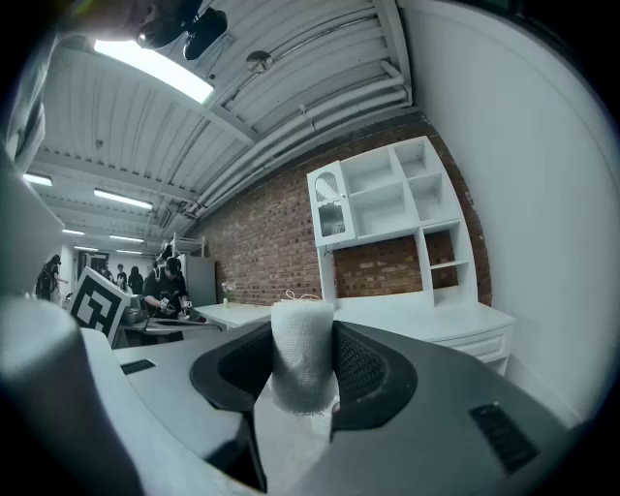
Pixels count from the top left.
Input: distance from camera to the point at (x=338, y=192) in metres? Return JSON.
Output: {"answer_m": 1.02}
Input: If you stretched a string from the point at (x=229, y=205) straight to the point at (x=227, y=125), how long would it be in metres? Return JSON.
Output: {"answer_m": 1.35}
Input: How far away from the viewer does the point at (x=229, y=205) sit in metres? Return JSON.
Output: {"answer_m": 2.28}
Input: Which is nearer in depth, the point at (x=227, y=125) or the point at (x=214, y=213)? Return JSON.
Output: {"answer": "point at (x=227, y=125)"}
